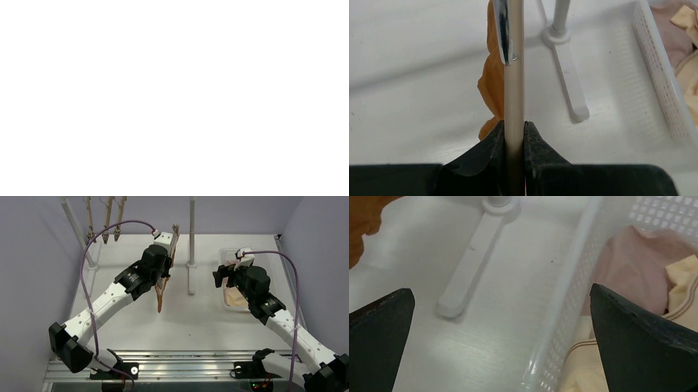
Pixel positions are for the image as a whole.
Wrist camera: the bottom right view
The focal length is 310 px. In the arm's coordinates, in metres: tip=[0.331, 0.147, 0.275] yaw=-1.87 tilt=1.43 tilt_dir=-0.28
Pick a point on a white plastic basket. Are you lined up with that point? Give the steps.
White plastic basket: pixel (572, 274)
Spot straight below the gripper: (526, 381)
Error right in the image ≈ 0.053 m
Error up in the image ≈ 0.080 m
Image right, in the arm's axes = (cos(yaw), sin(yaw)) = (cos(-1.87), sin(-1.87)) = (-0.295, -0.956)
Image up, in the arm's axes = (-sin(yaw), cos(yaw)) = (0.956, -0.295)
Move = error right × image right + error up × image up = 0.053 × (-0.295, -0.956) + 0.080 × (0.956, -0.295) = (0.061, -0.074) m
Target = tip + move = (0.331, 0.147) + (0.061, -0.074) = (0.392, 0.073) m
Distance to move = √(0.061² + (-0.074)²) = 0.096 m
Lined up (within 0.02 m)? 0.096 ≥ 0.02, so no
